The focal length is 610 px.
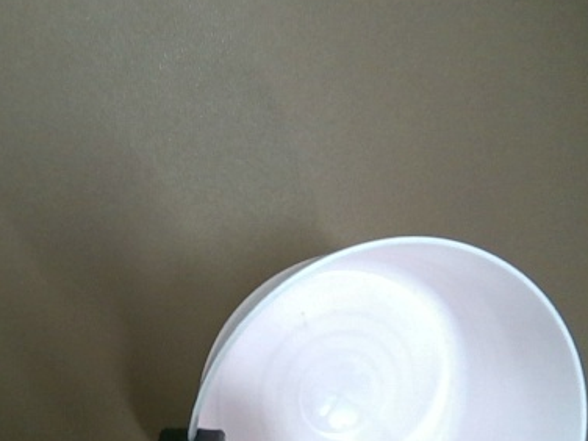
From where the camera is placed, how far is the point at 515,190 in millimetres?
290

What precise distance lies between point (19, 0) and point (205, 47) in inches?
3.10

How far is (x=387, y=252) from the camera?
0.607ft

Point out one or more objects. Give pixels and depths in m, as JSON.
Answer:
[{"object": "pale pink bowl", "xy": [396, 402], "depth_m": 0.211}]

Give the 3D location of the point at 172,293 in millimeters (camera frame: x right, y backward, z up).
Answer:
(-53, -258, -32)

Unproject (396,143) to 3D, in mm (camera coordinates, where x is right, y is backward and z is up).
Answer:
(45, -277, 34)

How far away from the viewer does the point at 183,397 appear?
0.26 metres

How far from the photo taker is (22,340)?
9.64 inches

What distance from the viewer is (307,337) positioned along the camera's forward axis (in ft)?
0.67

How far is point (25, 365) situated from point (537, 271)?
0.23 metres

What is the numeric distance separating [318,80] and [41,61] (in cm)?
11.7

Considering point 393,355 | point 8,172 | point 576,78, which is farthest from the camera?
point 576,78

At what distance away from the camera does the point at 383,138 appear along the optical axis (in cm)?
27.6

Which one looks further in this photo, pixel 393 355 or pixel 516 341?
pixel 393 355

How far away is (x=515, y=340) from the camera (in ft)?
0.62

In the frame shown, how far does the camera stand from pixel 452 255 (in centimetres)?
17.4

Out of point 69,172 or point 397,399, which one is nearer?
point 397,399

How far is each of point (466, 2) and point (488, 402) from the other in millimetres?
176
